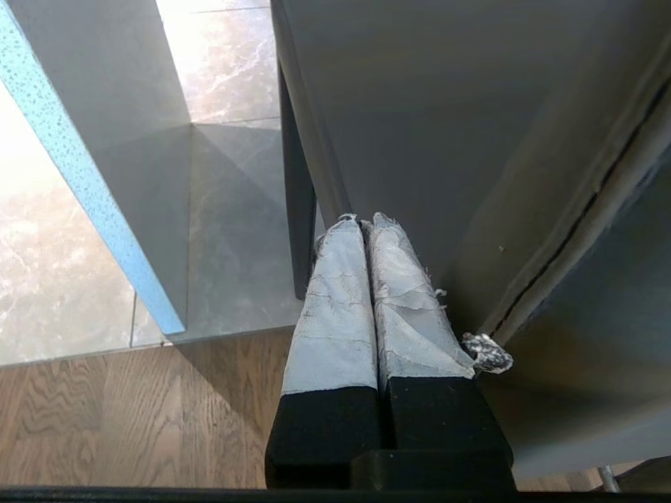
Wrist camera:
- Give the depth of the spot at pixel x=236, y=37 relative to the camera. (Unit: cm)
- Around 146.1cm.
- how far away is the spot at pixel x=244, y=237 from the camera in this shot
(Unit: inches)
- About 38.5in.
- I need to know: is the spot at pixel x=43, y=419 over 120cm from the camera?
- no
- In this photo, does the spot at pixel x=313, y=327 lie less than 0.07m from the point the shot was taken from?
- no
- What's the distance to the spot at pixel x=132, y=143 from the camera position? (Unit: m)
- I'd say 0.646m.
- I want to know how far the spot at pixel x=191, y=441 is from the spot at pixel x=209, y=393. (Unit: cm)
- 8.1cm or so.
